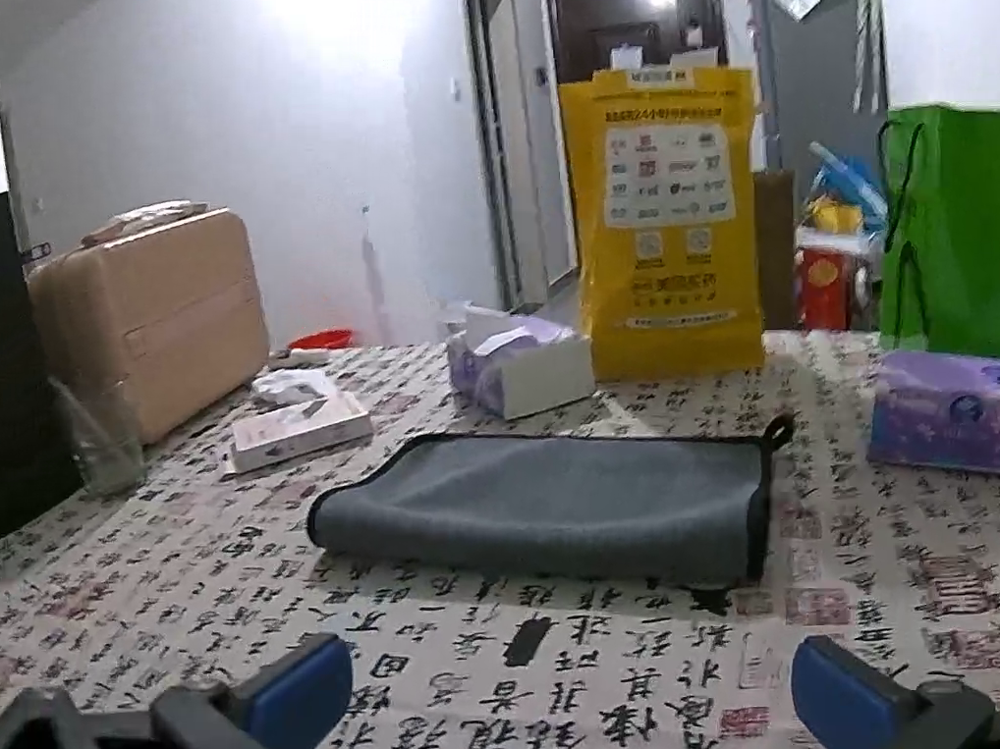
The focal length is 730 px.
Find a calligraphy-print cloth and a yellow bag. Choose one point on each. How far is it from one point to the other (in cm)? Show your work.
Calligraphy-print cloth: at (521, 705), depth ≈ 33.0 cm
Yellow bag: at (657, 141), depth ≈ 59.7 cm
Gap across the image ≈ 41.2 cm
Depth gap = 59.7 - 33.0 = 26.7 cm
Distance = √(gap across the image² + depth gap²) = √(41.2² + 26.7²) = 49.1 cm
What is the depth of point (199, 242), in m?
0.765
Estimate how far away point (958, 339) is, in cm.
59.8
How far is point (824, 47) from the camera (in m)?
2.618
